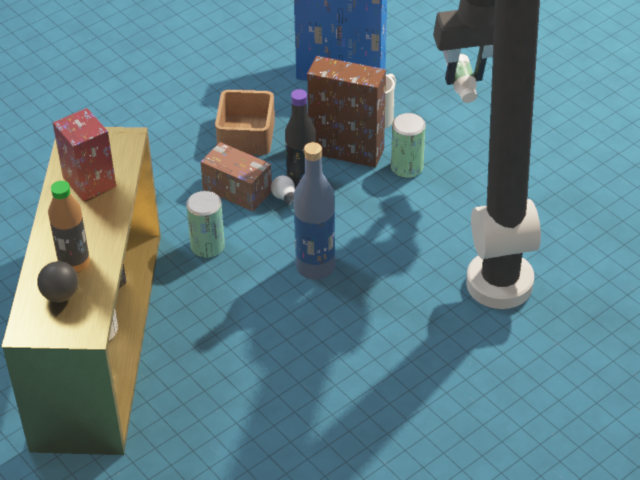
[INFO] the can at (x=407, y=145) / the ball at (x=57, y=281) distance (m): 0.87
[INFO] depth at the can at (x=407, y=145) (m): 2.97
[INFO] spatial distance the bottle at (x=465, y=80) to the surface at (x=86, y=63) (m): 0.93
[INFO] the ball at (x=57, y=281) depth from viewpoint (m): 2.38
